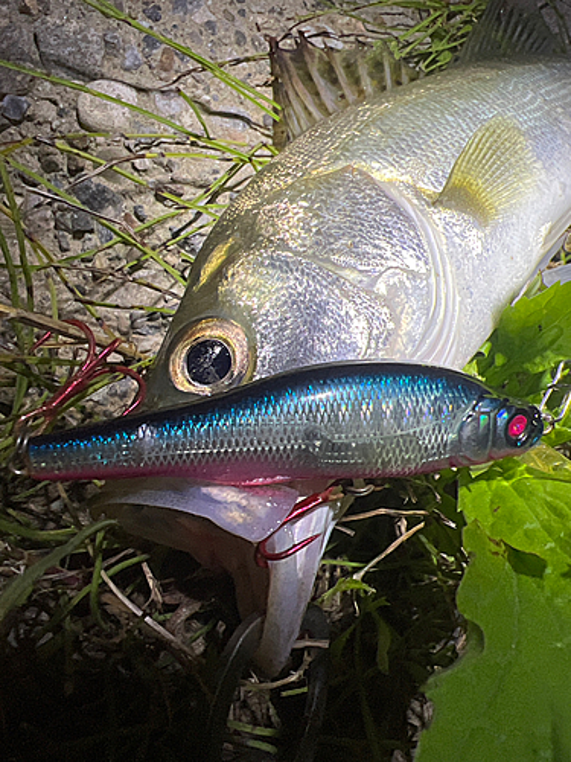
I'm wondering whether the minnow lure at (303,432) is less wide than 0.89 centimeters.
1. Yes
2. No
2.
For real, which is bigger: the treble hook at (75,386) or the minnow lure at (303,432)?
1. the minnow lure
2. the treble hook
1.
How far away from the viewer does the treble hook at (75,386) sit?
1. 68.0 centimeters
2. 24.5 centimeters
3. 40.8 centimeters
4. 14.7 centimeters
4.
